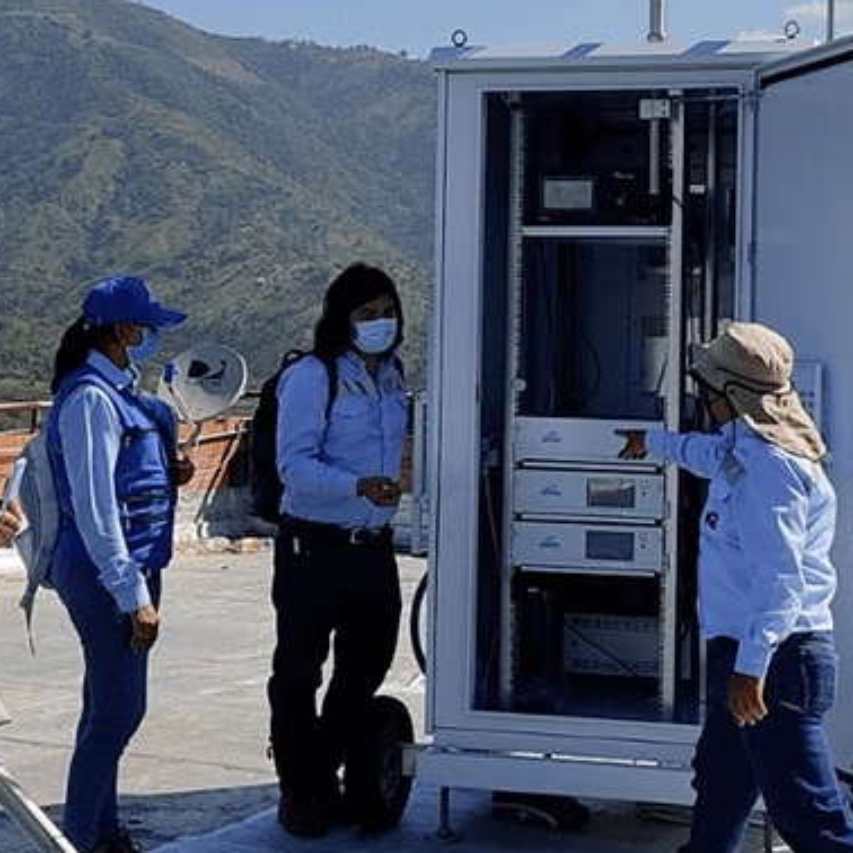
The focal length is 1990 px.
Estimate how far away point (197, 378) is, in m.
6.52
